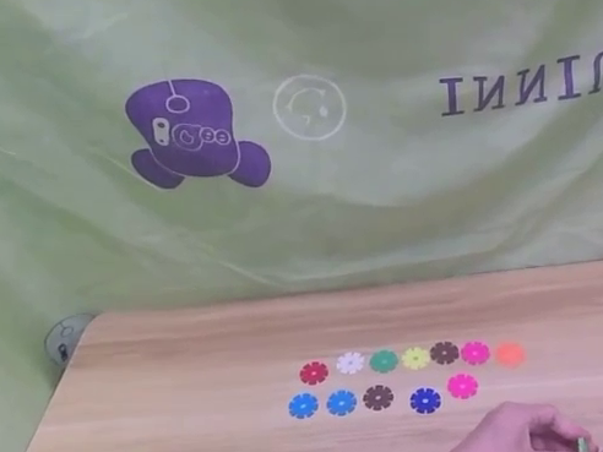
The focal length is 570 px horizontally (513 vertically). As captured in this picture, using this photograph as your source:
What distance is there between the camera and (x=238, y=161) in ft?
1.96

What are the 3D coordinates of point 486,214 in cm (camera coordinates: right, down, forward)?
(21.9, -1.6, 65.6)

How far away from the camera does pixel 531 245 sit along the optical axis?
2.270 feet

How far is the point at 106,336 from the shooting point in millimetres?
779

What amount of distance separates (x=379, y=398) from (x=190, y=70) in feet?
1.35

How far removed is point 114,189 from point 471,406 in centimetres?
45.8

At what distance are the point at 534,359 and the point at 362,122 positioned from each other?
13.40 inches

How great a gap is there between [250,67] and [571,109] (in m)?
0.33

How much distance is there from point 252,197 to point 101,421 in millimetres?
329

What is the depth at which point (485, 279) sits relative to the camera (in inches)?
28.05

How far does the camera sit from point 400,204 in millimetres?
644

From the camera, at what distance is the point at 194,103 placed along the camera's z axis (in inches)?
22.42

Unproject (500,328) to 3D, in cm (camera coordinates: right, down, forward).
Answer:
(23.4, 13.4, 64.2)

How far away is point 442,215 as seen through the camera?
65.7 cm

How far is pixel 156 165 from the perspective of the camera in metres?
0.62

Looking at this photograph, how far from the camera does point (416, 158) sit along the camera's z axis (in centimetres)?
60.5

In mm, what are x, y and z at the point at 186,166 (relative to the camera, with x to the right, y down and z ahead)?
(-115, -67, 611)
